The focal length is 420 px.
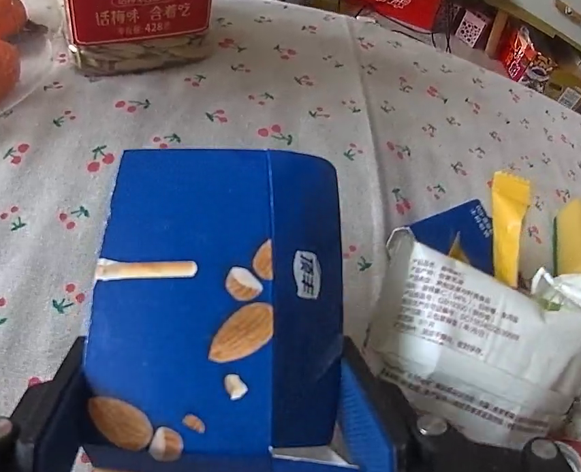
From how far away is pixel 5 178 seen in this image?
0.165m

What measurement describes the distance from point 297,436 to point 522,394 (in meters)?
0.081

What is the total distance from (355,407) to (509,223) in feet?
0.402

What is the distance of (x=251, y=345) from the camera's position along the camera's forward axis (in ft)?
0.317

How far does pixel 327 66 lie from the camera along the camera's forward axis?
0.265 m

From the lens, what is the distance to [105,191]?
176 millimetres

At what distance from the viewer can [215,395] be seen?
8.9 cm

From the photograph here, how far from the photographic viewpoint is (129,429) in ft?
0.269

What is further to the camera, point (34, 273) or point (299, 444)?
point (34, 273)

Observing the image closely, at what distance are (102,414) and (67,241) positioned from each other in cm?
10.0

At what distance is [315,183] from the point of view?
125mm

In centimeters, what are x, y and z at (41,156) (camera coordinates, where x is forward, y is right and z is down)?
(17.7, -12.1, -4.0)

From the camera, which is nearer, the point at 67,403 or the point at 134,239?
the point at 67,403

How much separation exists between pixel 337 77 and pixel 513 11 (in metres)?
1.046

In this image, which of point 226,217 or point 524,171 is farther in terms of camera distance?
point 524,171

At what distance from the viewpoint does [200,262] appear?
0.106 metres

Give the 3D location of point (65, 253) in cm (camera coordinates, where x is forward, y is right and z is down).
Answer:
(15.6, -9.3, 0.7)
